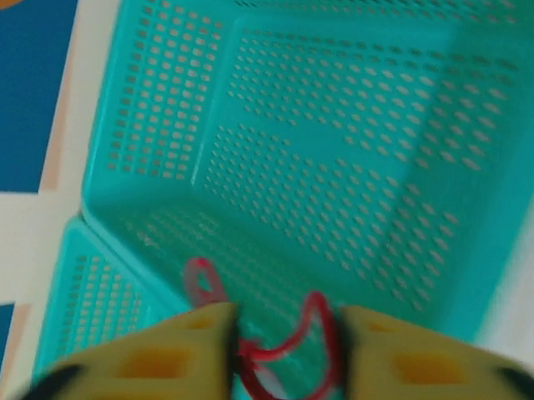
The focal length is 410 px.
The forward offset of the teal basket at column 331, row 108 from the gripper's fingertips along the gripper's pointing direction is 24.8 cm.
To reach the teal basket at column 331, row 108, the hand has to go right.
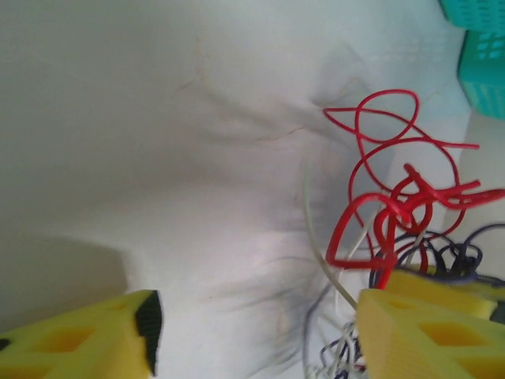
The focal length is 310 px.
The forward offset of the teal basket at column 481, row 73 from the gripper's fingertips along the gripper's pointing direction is 28.8 cm.
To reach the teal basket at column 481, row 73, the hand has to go right.
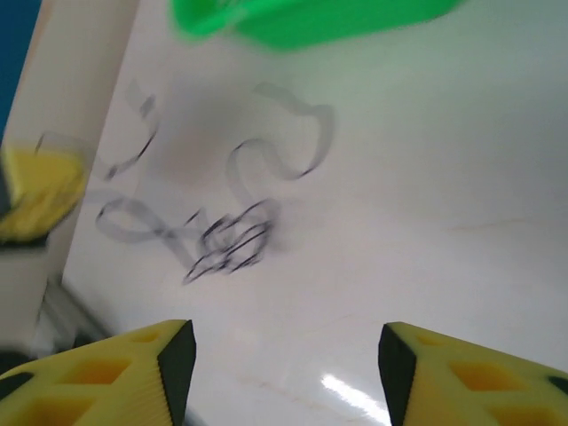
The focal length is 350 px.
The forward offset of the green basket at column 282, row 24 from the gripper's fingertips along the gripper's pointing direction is 22.5 cm.
